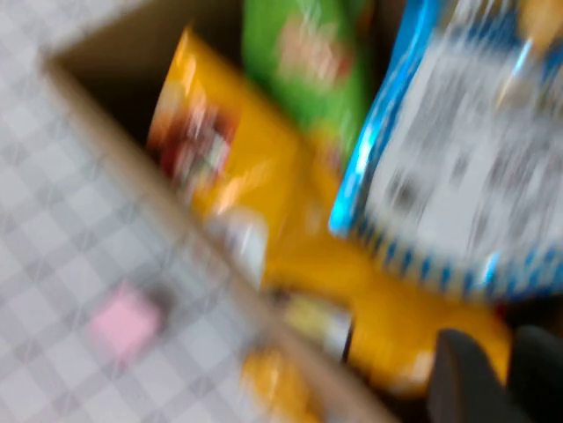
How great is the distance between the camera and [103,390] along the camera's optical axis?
390mm

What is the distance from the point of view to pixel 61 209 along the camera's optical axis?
1.351 feet

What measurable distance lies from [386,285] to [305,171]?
0.256 feet

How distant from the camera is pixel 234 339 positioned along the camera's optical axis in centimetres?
40.9

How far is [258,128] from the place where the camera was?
30.4 cm

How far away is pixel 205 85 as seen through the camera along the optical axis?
30.6 centimetres

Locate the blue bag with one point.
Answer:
(475, 176)

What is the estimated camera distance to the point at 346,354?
28.2 centimetres

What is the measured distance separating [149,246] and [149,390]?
0.353 ft

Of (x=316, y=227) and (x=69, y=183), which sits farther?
(x=69, y=183)

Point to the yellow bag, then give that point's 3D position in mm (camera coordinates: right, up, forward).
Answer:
[263, 230], at (-6, -7, 291)

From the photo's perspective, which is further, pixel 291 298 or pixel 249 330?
pixel 249 330

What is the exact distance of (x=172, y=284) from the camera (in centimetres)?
40.9

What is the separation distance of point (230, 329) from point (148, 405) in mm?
80

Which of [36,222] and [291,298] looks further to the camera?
[36,222]

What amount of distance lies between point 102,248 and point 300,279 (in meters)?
0.191

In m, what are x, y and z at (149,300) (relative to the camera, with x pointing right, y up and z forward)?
(-0.095, -0.063, 0.403)

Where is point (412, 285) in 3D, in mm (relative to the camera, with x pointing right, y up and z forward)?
(75, -37, 287)

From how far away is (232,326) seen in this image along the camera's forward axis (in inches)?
16.22
